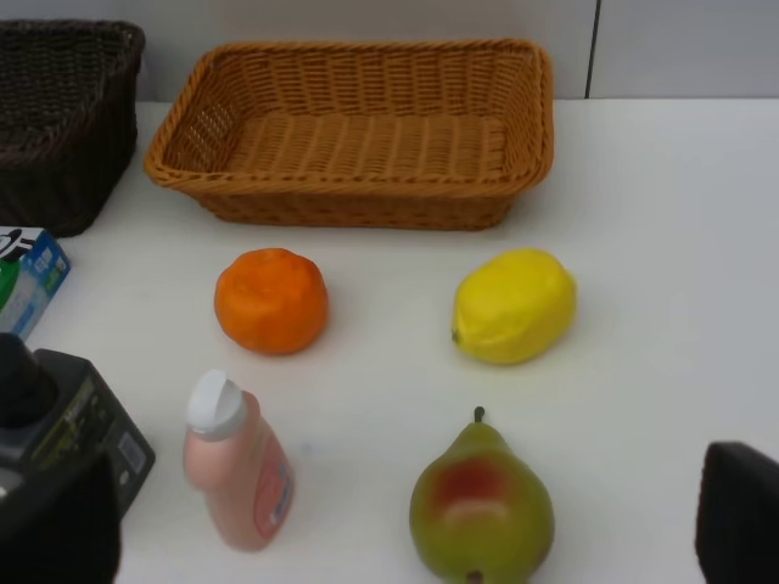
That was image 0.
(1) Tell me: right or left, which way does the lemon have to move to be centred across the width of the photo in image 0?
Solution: left
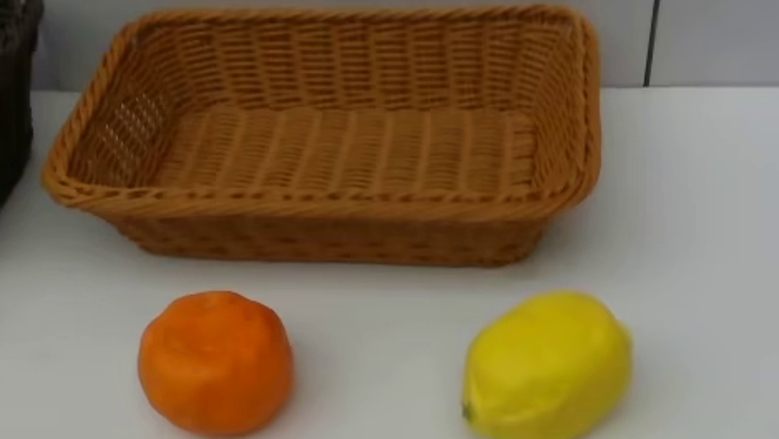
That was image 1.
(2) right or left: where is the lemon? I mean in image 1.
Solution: right
